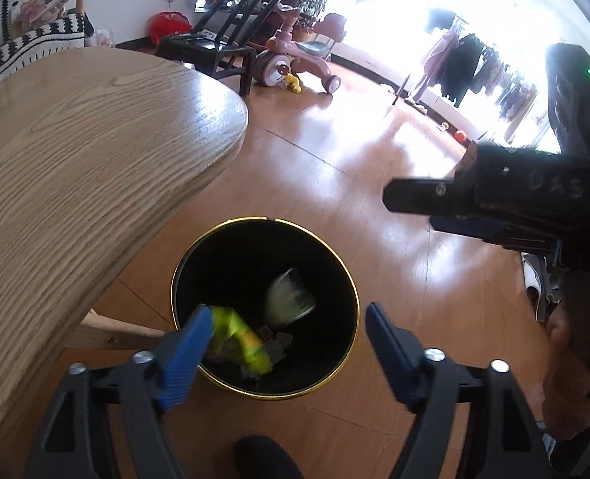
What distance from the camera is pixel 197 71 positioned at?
0.197 metres

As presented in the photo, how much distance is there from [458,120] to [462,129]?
12.9 centimetres

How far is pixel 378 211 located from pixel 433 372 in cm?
94.1

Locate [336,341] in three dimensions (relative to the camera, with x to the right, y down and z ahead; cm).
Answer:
(6.5, 15.7, 36.0)

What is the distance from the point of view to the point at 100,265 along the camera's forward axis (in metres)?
0.077

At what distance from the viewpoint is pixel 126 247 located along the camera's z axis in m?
0.088

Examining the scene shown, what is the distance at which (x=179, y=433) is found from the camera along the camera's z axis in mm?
345

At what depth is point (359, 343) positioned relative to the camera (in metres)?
0.603

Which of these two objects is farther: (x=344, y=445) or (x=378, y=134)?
(x=378, y=134)

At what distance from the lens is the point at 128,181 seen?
0.100 meters

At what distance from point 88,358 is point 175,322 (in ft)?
1.177

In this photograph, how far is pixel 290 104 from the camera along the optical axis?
125.4cm

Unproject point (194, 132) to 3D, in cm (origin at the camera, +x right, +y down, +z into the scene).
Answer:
(-6.2, -6.7, 13.7)

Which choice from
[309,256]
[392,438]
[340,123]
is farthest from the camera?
[340,123]

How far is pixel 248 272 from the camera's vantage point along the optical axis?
46.5 cm

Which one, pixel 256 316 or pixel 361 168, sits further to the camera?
pixel 361 168

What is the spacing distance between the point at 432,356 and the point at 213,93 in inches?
8.92

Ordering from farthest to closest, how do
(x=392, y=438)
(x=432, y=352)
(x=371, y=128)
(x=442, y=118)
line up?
(x=442, y=118), (x=371, y=128), (x=392, y=438), (x=432, y=352)

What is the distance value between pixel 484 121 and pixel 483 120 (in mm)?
21

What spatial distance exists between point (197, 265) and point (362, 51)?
3.221 meters

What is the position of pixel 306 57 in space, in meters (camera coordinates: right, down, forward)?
(0.083, -1.159, 1.283)

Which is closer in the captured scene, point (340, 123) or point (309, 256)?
point (309, 256)

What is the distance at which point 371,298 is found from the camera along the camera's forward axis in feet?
2.295
